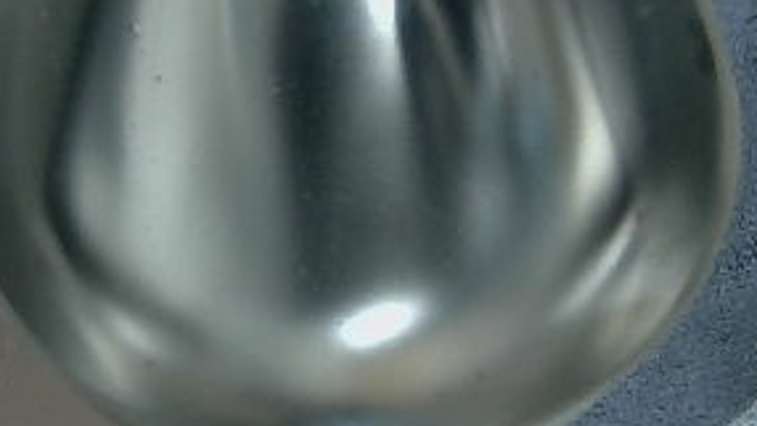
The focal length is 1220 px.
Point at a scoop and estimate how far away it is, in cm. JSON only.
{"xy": [342, 99], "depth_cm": 13.5}
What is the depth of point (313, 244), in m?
0.130
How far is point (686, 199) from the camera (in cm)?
16.5
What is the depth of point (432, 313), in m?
0.131
